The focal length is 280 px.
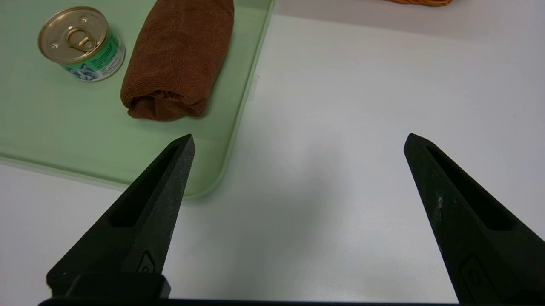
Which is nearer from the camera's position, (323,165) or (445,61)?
(323,165)

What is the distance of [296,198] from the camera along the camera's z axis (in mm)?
238

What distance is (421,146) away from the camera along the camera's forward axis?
0.328 feet

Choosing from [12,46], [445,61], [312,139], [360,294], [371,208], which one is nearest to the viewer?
[360,294]

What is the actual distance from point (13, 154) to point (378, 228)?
13.39 inches

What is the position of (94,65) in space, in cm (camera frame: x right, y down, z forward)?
(-17.4, -8.6, 26.4)

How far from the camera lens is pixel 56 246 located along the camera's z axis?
9.11 inches

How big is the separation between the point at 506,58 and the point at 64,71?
45.8 centimetres

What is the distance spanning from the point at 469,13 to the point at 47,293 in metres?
0.48

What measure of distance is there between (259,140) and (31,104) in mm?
236

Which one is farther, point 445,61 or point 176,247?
point 445,61

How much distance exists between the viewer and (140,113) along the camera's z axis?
0.24m

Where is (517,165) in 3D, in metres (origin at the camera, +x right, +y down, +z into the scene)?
(0.214, 0.009, 0.241)

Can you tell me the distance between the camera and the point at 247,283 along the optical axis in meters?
0.22

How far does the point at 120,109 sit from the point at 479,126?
1.129 ft

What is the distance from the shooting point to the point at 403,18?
0.985 ft

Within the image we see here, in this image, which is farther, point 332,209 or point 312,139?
point 312,139

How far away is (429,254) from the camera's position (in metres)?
0.22

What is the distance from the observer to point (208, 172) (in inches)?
9.74

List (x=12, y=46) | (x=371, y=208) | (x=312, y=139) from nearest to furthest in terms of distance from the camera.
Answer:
(x=371, y=208)
(x=312, y=139)
(x=12, y=46)

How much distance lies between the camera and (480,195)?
0.255 feet

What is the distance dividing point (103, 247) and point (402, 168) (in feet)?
0.77

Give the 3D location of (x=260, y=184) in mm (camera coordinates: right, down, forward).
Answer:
(-12, 26, 244)
